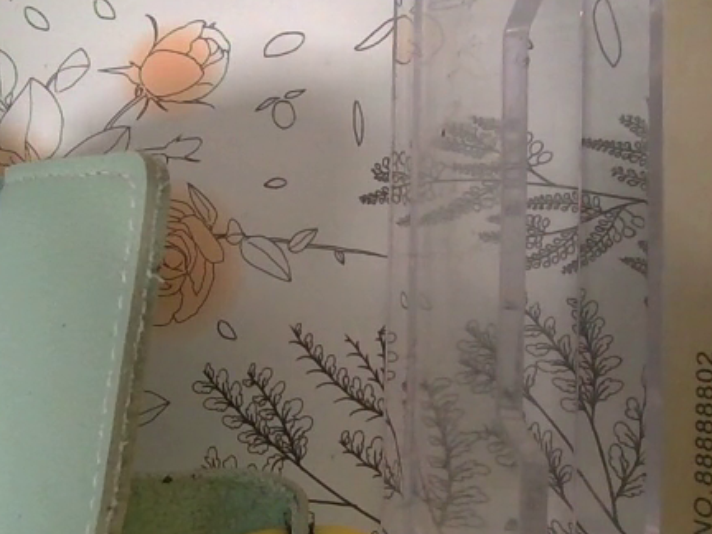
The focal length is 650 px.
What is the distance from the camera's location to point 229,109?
12.7 centimetres

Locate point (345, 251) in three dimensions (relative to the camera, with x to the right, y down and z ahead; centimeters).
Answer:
(-0.2, -0.3, 12.2)

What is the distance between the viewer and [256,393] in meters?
0.12

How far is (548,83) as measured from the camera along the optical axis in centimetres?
12.2

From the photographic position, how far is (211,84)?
12.8 centimetres

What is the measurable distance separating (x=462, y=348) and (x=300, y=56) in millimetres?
64

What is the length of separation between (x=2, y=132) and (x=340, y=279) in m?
0.08

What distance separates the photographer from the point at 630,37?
0.399 ft

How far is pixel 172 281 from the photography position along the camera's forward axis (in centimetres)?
12.5

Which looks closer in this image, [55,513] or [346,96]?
[55,513]

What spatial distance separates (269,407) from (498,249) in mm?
51

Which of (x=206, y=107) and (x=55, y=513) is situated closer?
(x=55, y=513)

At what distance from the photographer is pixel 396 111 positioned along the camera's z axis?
124 mm

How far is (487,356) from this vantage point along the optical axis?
0.12 m

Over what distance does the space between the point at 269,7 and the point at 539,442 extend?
97mm

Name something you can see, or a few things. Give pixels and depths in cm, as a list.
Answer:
- card holder (43, 416): 7.5 cm

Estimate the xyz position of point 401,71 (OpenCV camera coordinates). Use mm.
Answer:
(8, -36, 125)
